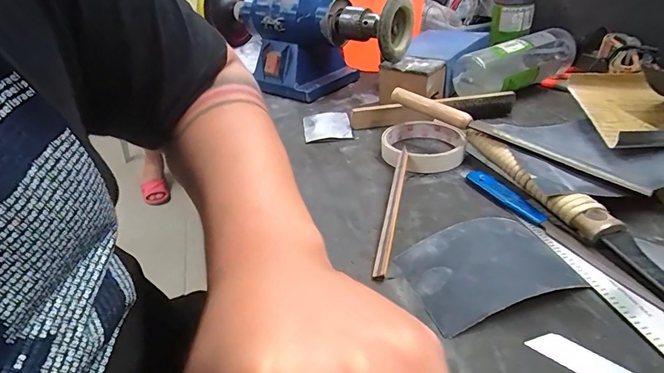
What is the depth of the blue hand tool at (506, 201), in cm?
33.4
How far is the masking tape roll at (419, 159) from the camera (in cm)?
40.8
